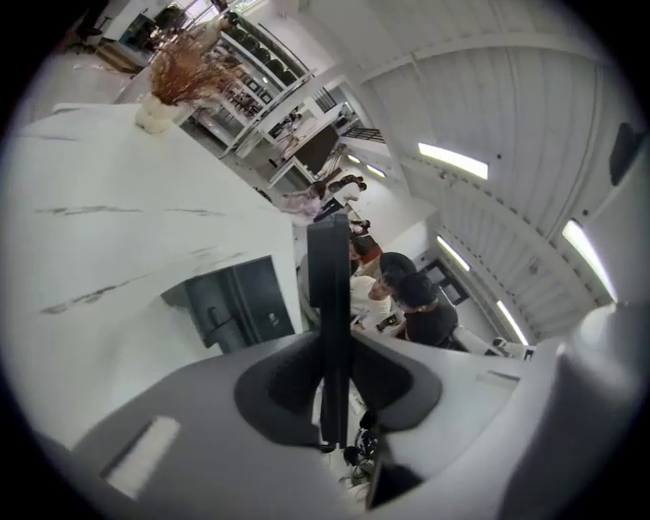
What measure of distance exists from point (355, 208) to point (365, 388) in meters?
5.326

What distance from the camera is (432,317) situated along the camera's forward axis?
73.3 cm

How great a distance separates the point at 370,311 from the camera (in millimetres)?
1355

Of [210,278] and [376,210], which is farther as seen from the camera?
[376,210]

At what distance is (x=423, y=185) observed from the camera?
3.361 m

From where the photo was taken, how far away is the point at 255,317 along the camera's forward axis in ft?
0.525

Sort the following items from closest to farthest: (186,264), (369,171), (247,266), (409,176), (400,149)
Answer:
(247,266) → (186,264) → (400,149) → (409,176) → (369,171)

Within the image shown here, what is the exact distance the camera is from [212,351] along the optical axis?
152mm

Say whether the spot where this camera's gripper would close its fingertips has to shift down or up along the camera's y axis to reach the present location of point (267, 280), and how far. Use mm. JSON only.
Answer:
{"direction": "up", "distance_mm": 23}

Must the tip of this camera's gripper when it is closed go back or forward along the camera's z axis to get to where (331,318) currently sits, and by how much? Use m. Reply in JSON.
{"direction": "back", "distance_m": 0.029}

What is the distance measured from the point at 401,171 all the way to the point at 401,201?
0.948 m

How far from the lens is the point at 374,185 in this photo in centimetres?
497.6

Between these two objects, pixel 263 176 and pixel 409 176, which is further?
pixel 409 176

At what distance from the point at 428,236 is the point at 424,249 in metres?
0.555

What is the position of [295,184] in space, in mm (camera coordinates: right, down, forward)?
(-693, -1543, 3003)

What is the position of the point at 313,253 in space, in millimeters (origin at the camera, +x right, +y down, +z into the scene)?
(-8, -2, 79)

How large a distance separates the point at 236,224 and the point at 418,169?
12.091ft

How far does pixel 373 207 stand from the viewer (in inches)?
182.60

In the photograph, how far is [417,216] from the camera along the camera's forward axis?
12.004 feet

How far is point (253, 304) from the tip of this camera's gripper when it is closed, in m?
0.107

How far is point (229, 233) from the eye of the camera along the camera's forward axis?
0.302 metres

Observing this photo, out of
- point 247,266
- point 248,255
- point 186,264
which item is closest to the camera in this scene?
point 247,266

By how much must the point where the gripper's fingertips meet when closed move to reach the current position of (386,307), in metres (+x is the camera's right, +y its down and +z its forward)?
(0.528, 0.402, 1.218)

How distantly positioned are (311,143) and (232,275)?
6293 mm

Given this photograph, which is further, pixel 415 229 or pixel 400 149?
pixel 415 229

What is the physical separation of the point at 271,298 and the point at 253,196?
427 millimetres

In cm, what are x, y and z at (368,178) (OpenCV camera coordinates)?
(149.6, -298.3, 528.1)
